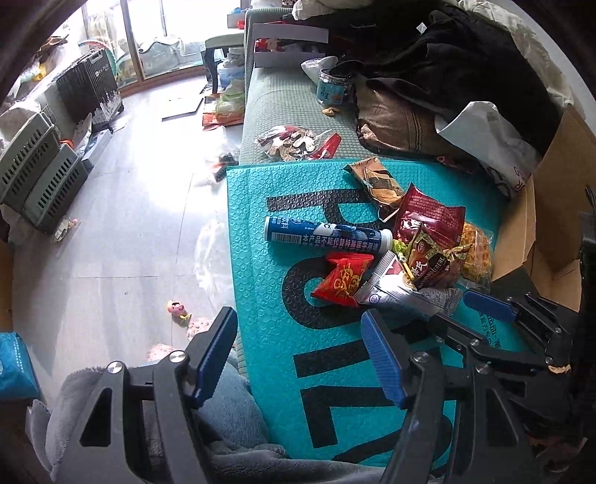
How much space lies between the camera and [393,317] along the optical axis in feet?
0.78

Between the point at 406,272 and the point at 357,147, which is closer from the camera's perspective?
the point at 406,272

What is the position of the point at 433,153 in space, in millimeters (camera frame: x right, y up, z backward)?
(266, 194, -363)

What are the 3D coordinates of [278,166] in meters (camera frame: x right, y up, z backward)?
(-0.029, 0.123, -0.315)

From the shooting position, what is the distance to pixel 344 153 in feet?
1.19

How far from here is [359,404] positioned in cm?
19.4

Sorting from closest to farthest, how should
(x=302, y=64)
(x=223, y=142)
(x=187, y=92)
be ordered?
(x=302, y=64)
(x=223, y=142)
(x=187, y=92)

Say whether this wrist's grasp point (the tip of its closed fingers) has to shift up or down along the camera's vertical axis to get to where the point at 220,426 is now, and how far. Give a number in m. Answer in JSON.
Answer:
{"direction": "down", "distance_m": 0.101}

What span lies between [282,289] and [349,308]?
76mm

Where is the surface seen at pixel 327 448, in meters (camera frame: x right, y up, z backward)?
(0.030, -0.202, -0.170)

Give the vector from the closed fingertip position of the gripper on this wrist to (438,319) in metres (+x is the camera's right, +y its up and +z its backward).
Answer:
(0.106, -0.016, -0.013)

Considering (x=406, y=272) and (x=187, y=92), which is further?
(x=187, y=92)

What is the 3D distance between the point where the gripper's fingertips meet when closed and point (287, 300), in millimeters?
108

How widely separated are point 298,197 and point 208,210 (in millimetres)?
582

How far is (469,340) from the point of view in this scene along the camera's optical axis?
11.5cm

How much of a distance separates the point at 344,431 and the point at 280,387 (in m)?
0.09

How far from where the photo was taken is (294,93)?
1.475ft

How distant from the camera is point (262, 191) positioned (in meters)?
0.30

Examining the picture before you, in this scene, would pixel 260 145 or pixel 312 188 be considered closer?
pixel 312 188

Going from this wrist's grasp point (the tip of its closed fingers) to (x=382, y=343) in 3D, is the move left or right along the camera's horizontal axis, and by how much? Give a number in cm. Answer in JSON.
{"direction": "right", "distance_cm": 3.6}

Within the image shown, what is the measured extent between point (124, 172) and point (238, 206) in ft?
3.36

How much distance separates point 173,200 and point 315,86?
25.81 inches

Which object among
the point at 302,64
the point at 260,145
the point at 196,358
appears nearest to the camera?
the point at 196,358

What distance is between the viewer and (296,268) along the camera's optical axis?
0.25 metres

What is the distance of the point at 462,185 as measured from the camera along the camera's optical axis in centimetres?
34.8

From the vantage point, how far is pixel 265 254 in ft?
0.85

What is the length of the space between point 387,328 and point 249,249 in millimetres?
197
